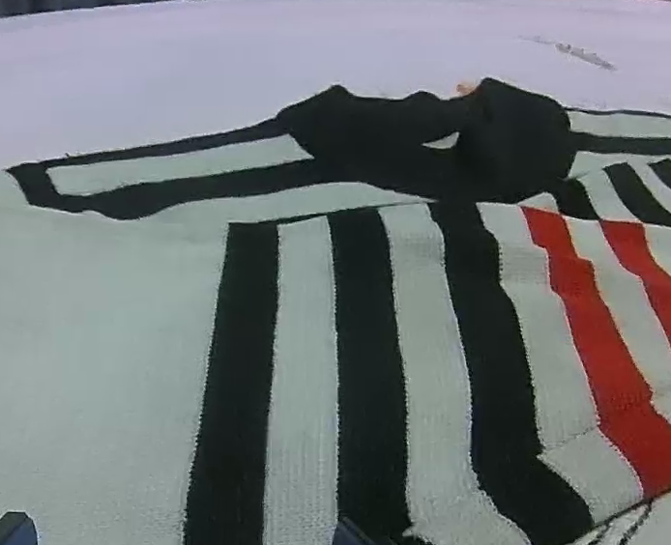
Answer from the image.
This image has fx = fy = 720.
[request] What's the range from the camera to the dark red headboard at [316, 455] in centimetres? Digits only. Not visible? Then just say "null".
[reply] null
